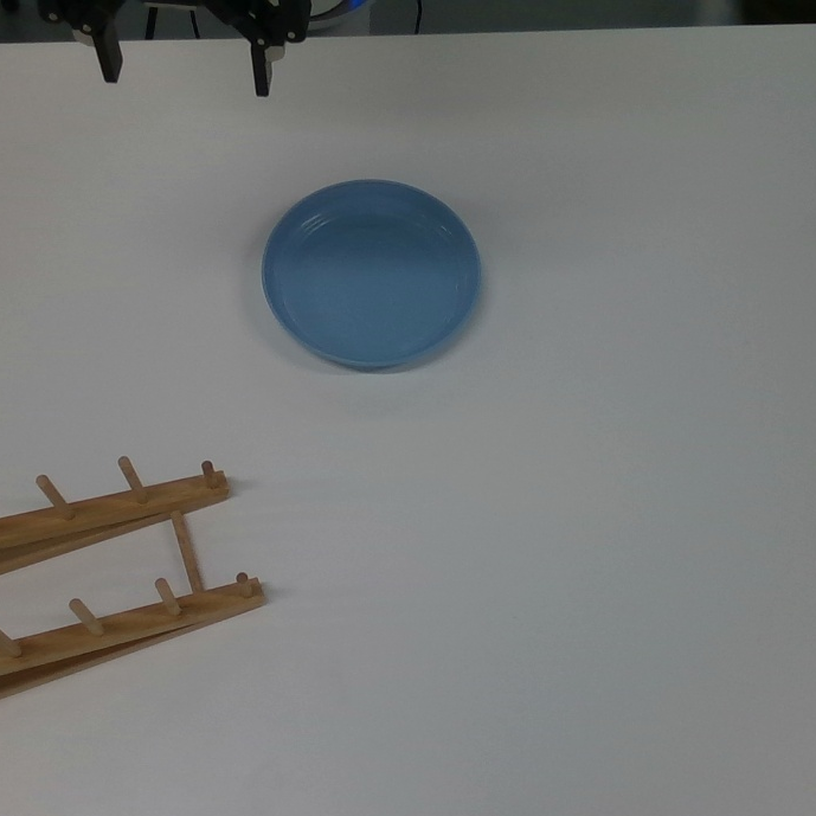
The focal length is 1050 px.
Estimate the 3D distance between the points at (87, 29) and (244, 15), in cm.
9.5
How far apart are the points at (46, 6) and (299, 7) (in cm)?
14.3
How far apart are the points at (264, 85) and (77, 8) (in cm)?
11.4
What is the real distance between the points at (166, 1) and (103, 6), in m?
0.04
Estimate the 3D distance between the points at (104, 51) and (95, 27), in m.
0.02
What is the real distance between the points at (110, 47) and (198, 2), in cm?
7.8
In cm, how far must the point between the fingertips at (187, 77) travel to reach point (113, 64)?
4.5
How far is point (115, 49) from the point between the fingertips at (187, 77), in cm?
4.6
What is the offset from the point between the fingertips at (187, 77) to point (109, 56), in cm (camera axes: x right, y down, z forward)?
-4.4, -0.7, -1.8
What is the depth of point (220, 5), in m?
0.58
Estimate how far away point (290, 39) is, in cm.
60.4
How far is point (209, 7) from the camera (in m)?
0.58
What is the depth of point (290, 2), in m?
0.58
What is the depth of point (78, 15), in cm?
60.6
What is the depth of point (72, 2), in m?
0.61
